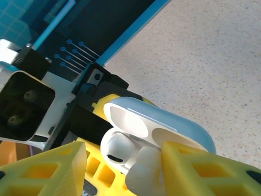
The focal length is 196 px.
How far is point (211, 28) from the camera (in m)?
0.488
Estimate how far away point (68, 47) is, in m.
0.702
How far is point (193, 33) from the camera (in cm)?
51.7
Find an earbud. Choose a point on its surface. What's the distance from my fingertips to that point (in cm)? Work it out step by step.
Where the fingertips would meet: pixel (123, 150), depth: about 9.3 cm
Earbud: pixel (147, 176), depth: about 8.8 cm
Ahead = object depth - fingertip depth = 8.8 - 9.3 = -0.5 cm
Right of the fingertips: about 1.1 cm
Down from the fingertips: about 1.0 cm
Straight-line distance = sqrt(ahead^2 + right^2 + down^2) = sqrt((-0.5)^2 + 1.1^2 + 1.0^2) = 1.6 cm
